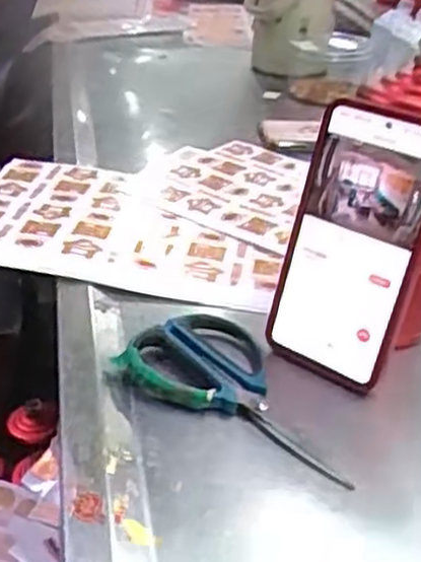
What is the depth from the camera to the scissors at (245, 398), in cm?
48.8
